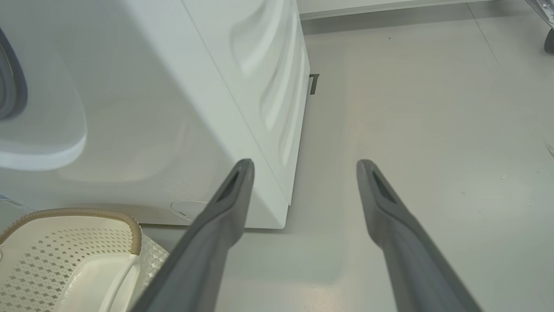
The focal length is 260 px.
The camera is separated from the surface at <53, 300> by 487 mm.
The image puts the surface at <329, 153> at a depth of 561 mm.
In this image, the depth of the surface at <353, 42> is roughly 791 mm.
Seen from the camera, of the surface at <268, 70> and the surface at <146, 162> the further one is the surface at <268, 70>.
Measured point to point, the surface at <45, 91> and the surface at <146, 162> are 117 mm apart.
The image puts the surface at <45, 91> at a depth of 272 mm.
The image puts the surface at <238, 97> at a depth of 300 mm.
